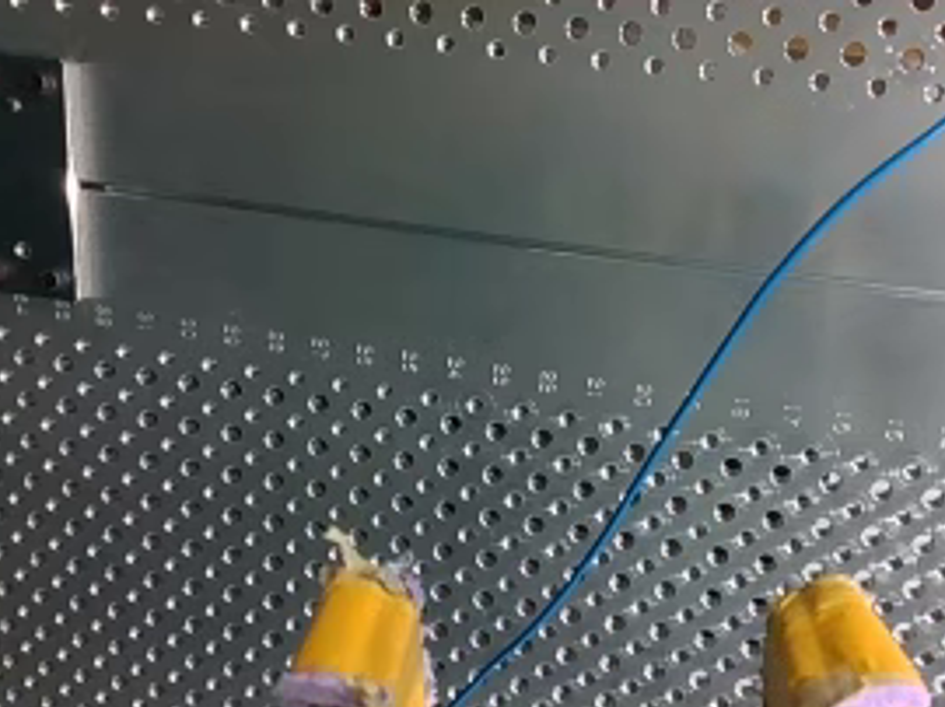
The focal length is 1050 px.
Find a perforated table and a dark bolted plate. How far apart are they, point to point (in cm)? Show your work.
Perforated table: at (271, 456), depth ≈ 46.8 cm
Dark bolted plate: at (22, 173), depth ≈ 44.4 cm
Difference in the image plane ≈ 15.3 cm
Depth difference = 46.8 − 44.4 = 2.4 cm
Total distance = √(difference in the image plane² + depth difference²) = √(15.3² + 2.4²) = 15.5 cm
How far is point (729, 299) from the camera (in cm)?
40.9
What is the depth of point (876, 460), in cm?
41.8
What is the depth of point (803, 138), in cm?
38.6
